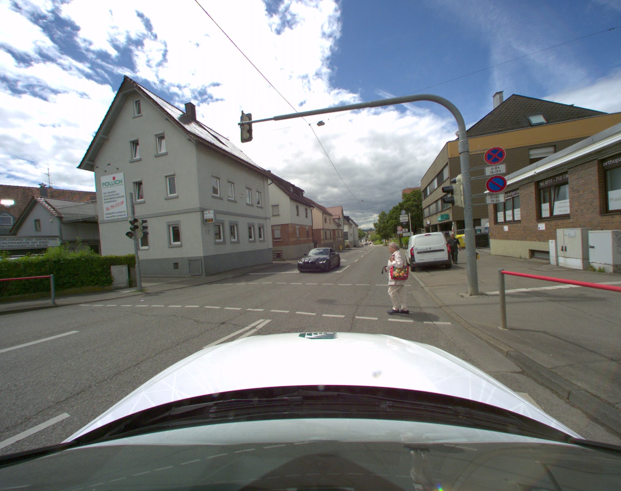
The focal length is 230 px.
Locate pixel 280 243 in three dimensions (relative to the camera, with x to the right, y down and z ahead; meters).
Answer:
(-4.35, -0.11, 29.07)

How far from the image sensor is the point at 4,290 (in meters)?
8.84

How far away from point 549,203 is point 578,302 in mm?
8278

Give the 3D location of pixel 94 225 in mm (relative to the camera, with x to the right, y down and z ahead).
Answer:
(-19339, -1664, 20431)

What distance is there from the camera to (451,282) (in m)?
7.49

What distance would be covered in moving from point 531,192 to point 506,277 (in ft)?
21.3

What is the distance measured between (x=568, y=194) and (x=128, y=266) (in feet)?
62.5

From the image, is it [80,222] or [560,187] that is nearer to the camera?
[560,187]

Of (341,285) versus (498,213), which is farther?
(498,213)

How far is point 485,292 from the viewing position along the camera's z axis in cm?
596

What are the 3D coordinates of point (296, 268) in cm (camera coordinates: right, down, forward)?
(-134, 171, 1661)

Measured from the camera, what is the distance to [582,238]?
7.92 metres

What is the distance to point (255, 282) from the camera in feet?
35.3

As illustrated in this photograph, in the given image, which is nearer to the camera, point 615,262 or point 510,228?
point 615,262

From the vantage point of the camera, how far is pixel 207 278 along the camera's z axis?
1332 cm

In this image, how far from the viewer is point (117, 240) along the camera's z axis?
650 inches

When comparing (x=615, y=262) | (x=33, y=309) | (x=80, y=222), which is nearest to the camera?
(x=615, y=262)

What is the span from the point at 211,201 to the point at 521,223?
58.9 ft

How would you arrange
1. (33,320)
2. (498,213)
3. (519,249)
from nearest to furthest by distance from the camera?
(33,320) < (519,249) < (498,213)

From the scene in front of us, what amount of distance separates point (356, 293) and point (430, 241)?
570 cm

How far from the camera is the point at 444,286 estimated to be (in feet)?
23.5

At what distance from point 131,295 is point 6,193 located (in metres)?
45.9

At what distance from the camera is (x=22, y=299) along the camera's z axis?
28.7 feet
